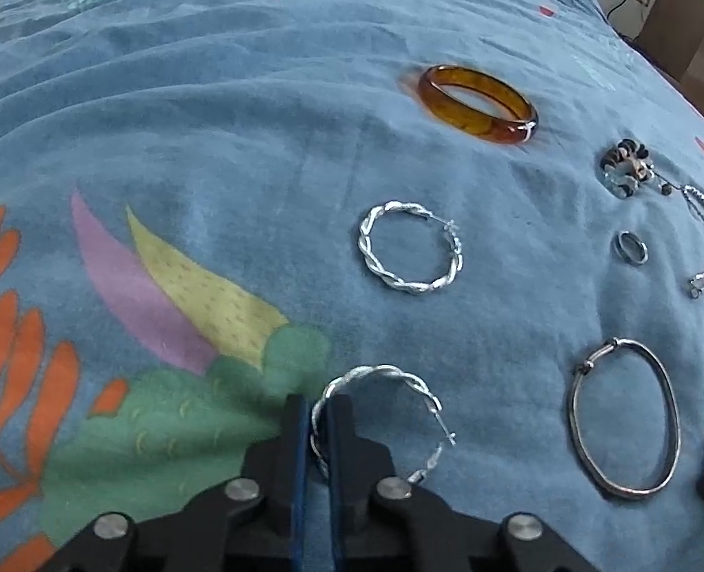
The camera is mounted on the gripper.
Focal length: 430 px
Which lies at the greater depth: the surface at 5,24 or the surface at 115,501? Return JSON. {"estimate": "surface at 5,24"}
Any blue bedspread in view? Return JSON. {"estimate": true}
